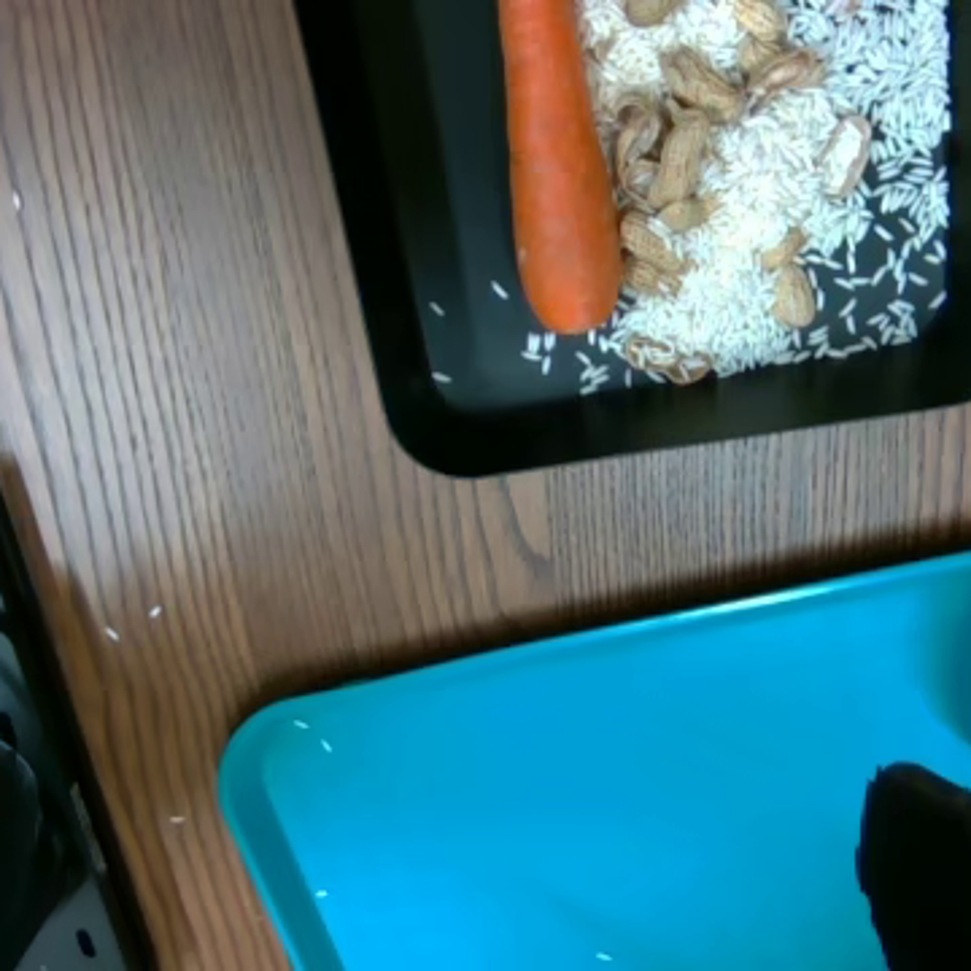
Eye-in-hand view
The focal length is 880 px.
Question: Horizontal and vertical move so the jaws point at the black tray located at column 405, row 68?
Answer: 0.013 m to the left, 0.070 m up.

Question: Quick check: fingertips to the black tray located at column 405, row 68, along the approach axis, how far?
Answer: Approx. 0.224 m.

